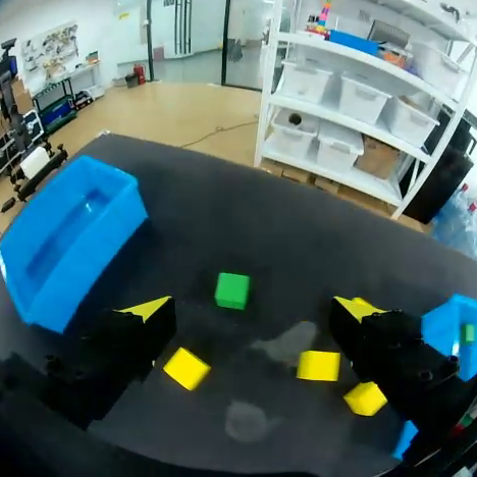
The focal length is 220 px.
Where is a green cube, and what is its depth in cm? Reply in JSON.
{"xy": [231, 288], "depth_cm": 20.6}
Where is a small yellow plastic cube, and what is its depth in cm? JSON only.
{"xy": [370, 395], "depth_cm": 14.3}
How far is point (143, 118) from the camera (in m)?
1.944
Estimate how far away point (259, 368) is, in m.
0.183
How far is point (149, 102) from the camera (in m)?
2.262
